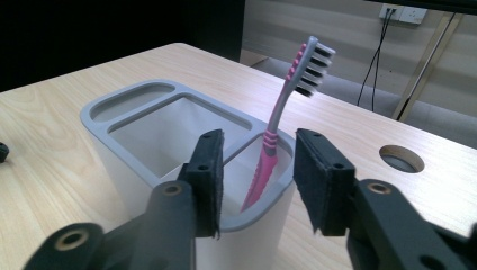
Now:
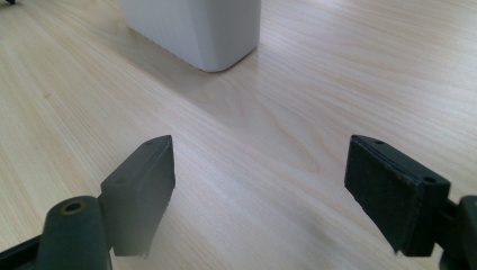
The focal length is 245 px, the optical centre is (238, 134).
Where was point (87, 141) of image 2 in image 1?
out of view
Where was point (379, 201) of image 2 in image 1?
on the gripper
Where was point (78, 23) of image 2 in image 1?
[70, 196]
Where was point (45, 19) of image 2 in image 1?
[34, 187]
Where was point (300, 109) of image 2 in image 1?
out of view
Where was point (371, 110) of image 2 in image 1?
out of view
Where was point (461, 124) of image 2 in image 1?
out of view
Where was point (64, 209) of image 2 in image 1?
on the gripper
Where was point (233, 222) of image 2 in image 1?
out of view
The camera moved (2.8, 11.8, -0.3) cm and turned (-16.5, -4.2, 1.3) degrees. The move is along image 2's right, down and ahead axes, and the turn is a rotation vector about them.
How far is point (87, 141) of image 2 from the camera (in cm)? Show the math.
Match in image 1: out of view, so can't triangulate
Depth ≈ 17.5 cm
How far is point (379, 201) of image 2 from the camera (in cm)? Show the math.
Match in image 1: it moves with the camera, so can't triangulate
Depth ≈ 7.8 cm
